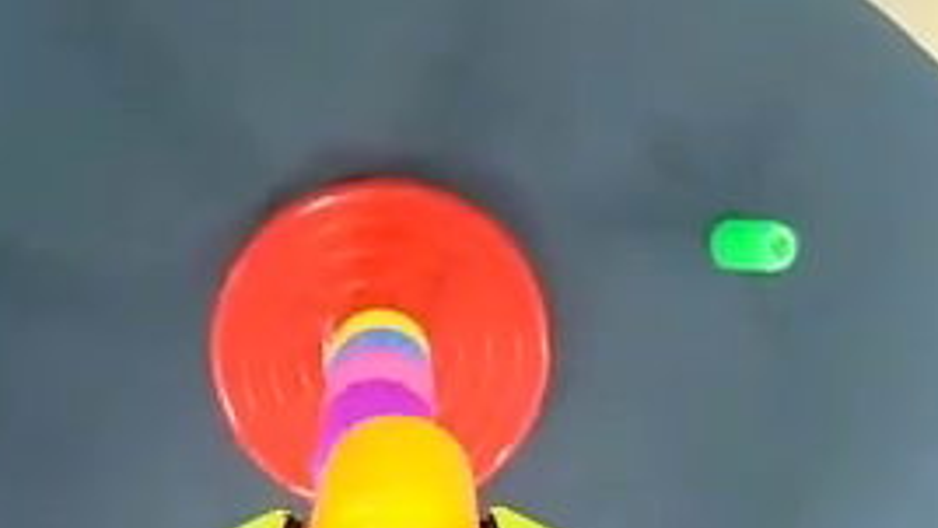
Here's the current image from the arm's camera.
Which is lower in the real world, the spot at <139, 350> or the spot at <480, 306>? spot at <139, 350>
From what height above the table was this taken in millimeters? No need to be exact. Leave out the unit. 380
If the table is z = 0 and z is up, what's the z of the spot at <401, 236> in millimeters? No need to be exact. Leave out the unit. 23
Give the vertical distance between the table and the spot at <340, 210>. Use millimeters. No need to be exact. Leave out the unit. 22
